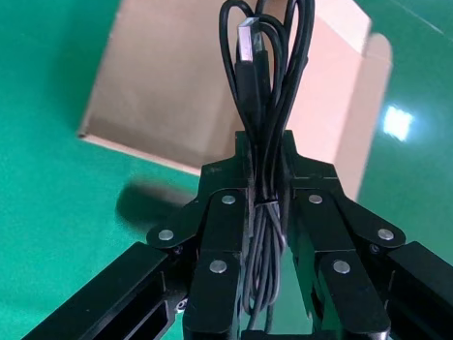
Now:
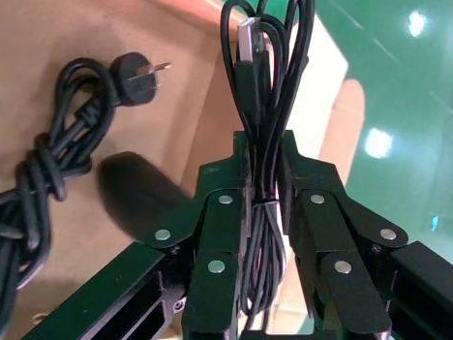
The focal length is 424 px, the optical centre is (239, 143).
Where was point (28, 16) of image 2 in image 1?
out of view
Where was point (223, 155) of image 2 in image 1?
hidden
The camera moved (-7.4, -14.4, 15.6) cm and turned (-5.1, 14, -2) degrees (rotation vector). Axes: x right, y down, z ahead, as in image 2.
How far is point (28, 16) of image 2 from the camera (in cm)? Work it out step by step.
In image 1: out of view, so can't triangulate
Estimated depth ~ 25.3 cm
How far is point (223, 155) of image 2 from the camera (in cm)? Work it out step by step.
In image 1: hidden, so can't triangulate
Estimated depth ~ 34.4 cm
